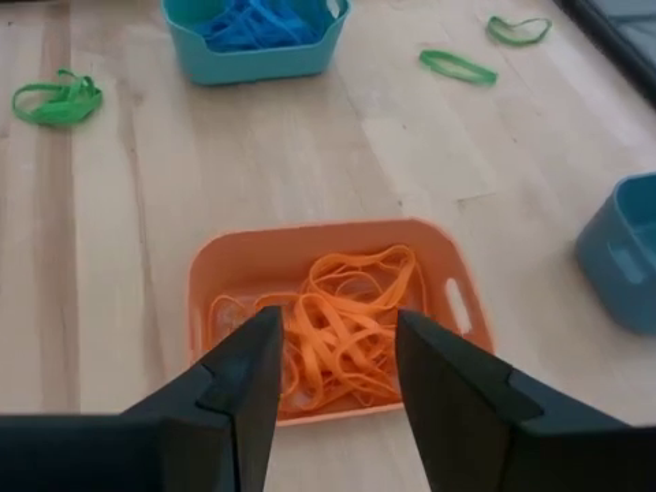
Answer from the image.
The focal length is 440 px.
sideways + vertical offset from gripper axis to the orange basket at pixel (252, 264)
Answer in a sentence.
Aligning the claw with the orange basket at pixel (252, 264) in the tool frame takes 40 millimetres to the left and 46 millimetres down.
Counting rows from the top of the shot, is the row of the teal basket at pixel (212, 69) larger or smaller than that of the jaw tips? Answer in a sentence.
The row number is smaller for the teal basket at pixel (212, 69).
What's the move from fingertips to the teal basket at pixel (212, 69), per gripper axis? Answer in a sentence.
The gripper-frame move from the fingertips to the teal basket at pixel (212, 69) is 85 millimetres to the left, 67 millimetres up and 301 millimetres forward.
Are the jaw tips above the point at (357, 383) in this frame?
Yes.
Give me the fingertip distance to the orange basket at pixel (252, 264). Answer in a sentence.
Distance from the claw tips to the orange basket at pixel (252, 264) is estimated at 160 millimetres.
